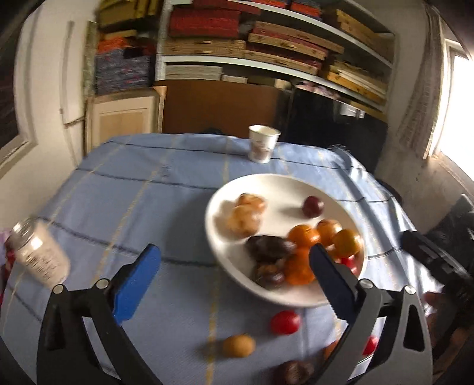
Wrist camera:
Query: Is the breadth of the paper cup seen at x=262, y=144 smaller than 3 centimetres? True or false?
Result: false
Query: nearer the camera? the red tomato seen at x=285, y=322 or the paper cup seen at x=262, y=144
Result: the red tomato
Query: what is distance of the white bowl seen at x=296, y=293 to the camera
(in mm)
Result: roughly 188 millimetres
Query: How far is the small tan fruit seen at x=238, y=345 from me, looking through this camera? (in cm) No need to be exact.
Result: roughly 13 centimetres
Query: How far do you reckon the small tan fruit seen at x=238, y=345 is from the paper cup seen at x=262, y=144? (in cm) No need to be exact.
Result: roughly 41 centimetres
